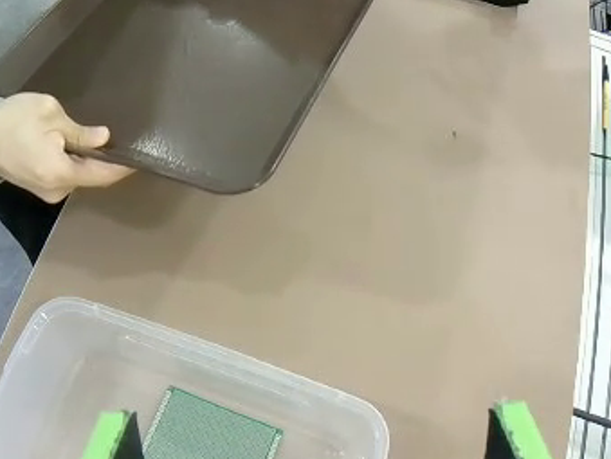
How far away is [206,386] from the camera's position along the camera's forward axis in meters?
0.614

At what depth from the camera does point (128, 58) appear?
594mm

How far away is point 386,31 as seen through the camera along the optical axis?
2.799ft

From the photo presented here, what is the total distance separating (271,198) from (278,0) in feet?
0.708

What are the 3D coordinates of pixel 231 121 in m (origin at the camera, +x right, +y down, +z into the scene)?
(-0.063, -0.092, 0.547)

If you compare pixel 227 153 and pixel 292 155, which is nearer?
pixel 227 153

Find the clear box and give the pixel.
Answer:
(80, 375)

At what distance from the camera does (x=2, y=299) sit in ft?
5.049

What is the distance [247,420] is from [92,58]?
379 millimetres

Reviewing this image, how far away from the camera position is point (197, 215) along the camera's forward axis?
70.1 cm

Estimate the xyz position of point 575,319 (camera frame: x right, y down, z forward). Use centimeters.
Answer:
(30.2, 10.2, 68.1)

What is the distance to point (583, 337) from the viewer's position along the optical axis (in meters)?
0.816

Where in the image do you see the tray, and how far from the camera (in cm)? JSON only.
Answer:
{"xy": [206, 35], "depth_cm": 61.0}

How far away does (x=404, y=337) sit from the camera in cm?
65.6

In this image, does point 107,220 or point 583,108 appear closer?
point 107,220

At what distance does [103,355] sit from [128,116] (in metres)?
0.239

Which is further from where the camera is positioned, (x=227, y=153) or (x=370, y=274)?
(x=370, y=274)

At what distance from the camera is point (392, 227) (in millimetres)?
714

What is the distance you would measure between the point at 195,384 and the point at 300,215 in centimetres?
21.7
